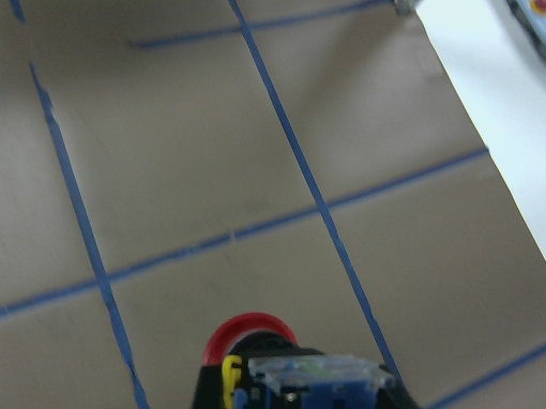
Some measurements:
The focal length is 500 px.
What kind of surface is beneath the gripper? A beige surface with a blue line grid
How far away does the spot at pixel [510, 299] sit from the point where this was shot? Use centimetres. Use a full sentence. The camera sees the spot at pixel [510, 299] at a depth of 56.6 centimeters.
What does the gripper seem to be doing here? Reaching for or holding a round object
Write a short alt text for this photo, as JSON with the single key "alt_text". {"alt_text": "Wrist camera view of a gripper over a round red-edged object on a beige surface marked with blue lines"}
When you look at this photo, can you tell me which of the two, the spot at pixel [122, 406] or the spot at pixel [296, 167], is positioned farther away from the camera that took it? Use a full sentence. Of the spot at pixel [122, 406] and the spot at pixel [296, 167], the more remote from the camera is the spot at pixel [296, 167].
What's farther from the viewpoint: the spot at [248, 322] or the spot at pixel [185, 107]? Use a full sentence. Of the spot at [248, 322] and the spot at pixel [185, 107], the more distant from the viewpoint is the spot at pixel [185, 107].
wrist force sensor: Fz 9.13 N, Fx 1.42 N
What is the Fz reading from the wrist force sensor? The Fz reading is 9.13 N.
